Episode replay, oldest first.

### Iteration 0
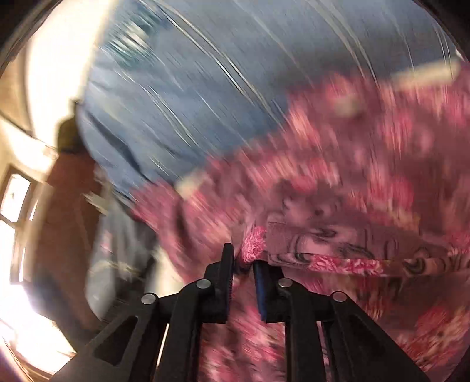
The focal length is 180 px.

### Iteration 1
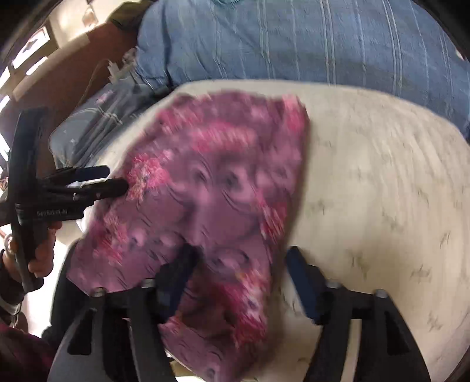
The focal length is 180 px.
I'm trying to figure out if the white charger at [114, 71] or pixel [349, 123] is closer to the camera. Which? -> Pixel [349, 123]
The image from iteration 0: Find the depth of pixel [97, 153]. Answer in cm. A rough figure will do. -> Approx. 45 centimetres
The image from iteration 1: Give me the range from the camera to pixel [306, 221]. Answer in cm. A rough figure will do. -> Approx. 14 centimetres
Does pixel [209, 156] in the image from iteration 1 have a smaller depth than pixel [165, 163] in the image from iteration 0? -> Yes
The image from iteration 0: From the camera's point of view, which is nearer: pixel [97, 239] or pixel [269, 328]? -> Pixel [269, 328]
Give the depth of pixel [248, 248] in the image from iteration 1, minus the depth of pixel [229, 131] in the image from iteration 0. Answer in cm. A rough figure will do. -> -15 centimetres
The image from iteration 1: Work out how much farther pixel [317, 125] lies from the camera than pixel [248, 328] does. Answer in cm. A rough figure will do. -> Approx. 10 centimetres
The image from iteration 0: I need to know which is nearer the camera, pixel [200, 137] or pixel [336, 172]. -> Pixel [336, 172]
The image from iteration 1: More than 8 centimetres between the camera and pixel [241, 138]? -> Yes
